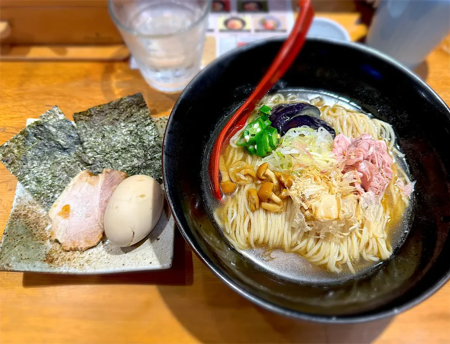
<question>Jaw opening for the nori seaweed sheet at (121,137)?</question>
<answer>Probably around 7.2 cm.</answer>
<question>How wide do my fingers need to spread to hold the marinated boiled egg?</question>
<answer>Maybe 3.8 cm.</answer>
<question>What's the distance between the shredded white leek at (302,149) and the marinated boiled egg at (133,210)?</question>
<answer>I'd say 13.0 cm.</answer>
<question>How far does the marinated boiled egg extend at its longest?</question>
<answer>Maybe 5.5 cm.</answer>
